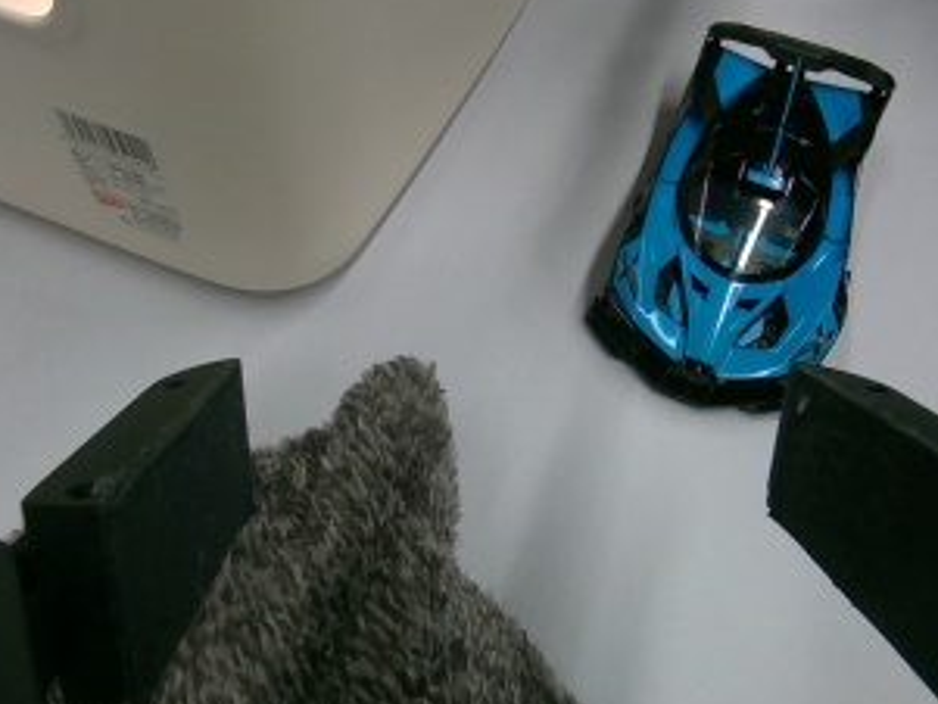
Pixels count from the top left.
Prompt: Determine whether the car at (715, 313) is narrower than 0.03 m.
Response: No

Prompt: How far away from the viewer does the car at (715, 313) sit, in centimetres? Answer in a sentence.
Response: The car at (715, 313) sits 19.1 cm from the camera.

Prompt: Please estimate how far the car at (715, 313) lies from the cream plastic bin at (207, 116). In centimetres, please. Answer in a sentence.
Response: In the real scene, the car at (715, 313) and the cream plastic bin at (207, 116) are separated by 14.1 cm, point to point.

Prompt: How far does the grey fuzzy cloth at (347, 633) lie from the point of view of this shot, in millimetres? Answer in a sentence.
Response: The grey fuzzy cloth at (347, 633) appears at a camera distance of 115 mm.

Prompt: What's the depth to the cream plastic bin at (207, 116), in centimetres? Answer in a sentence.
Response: In this image, the depth of the cream plastic bin at (207, 116) is roughly 14.1 cm.

